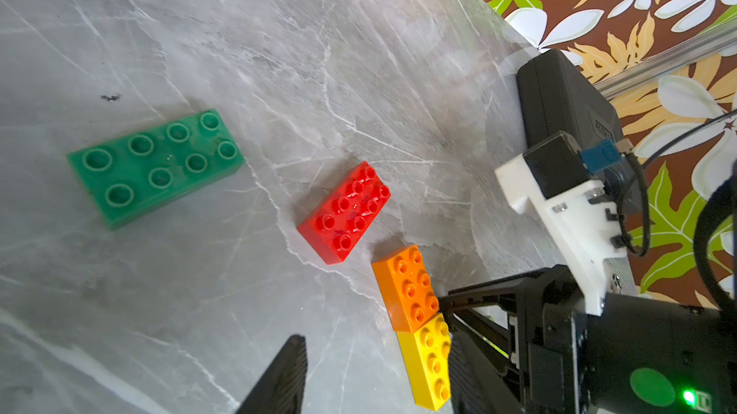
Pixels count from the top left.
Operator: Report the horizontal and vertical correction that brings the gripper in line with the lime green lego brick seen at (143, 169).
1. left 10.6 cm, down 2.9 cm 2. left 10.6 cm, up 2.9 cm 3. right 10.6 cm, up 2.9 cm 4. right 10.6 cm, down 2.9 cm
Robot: 2
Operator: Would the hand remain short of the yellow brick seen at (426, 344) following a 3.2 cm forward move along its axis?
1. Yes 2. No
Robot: 1
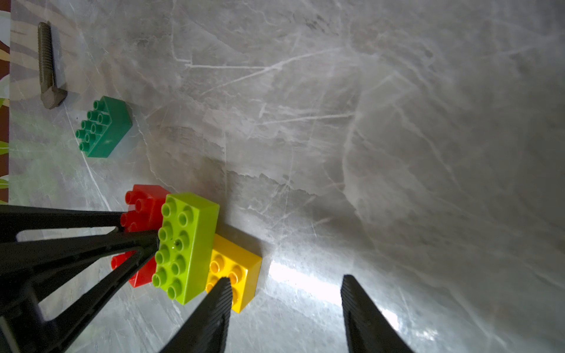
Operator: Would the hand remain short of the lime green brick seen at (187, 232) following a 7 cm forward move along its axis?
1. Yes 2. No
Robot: 2
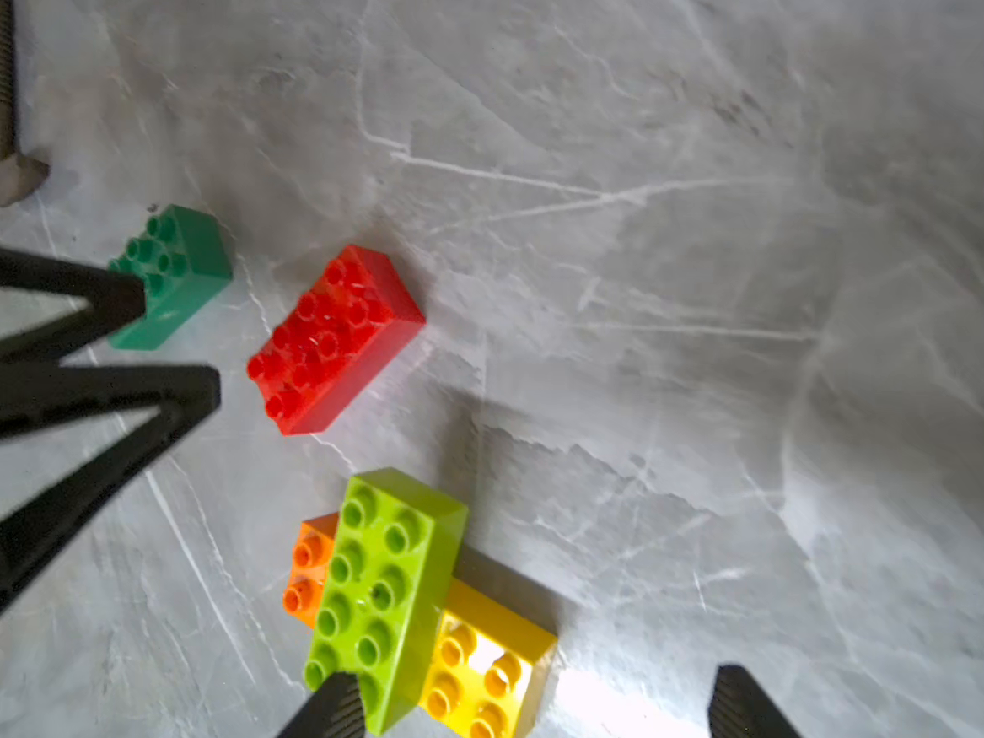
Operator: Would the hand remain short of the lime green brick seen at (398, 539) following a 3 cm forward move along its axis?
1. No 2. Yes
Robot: 2
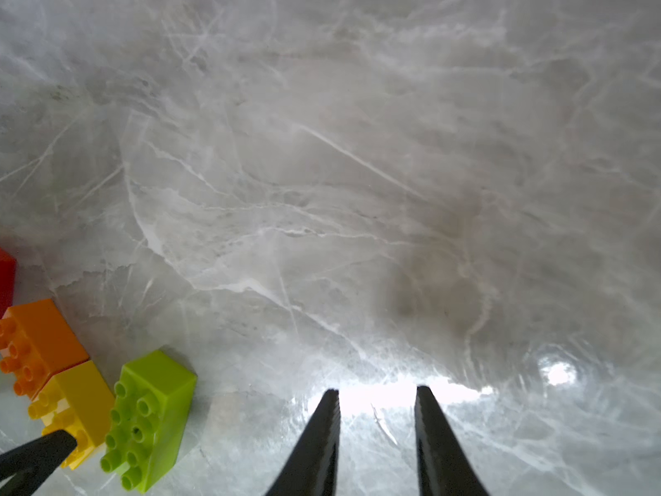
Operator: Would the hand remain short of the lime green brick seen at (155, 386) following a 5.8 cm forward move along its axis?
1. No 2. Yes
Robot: 1
